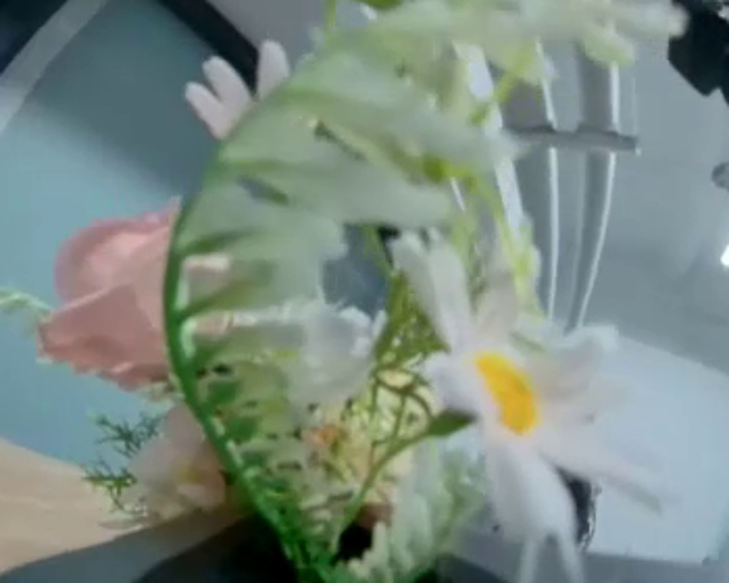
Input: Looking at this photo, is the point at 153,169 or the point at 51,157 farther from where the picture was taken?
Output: point at 153,169
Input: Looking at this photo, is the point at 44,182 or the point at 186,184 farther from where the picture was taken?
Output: point at 186,184
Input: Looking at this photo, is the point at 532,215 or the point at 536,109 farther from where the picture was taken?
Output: point at 532,215
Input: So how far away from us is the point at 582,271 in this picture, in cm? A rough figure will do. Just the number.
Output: 148
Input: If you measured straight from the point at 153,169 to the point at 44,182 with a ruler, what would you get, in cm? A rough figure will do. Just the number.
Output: 28
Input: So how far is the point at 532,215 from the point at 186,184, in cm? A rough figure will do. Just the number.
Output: 131
